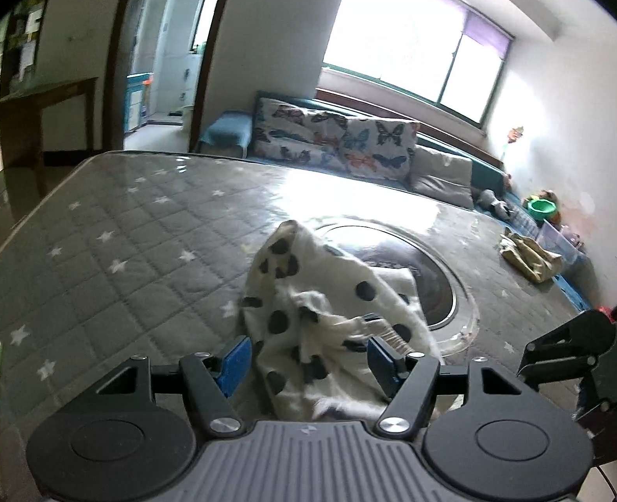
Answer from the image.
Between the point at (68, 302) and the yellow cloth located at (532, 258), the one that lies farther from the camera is the yellow cloth located at (532, 258).
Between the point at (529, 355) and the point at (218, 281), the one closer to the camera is the point at (529, 355).
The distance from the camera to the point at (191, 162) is 58.3 cm.
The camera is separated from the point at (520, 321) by 40.6 cm.
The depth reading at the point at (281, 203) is 51.3 cm.
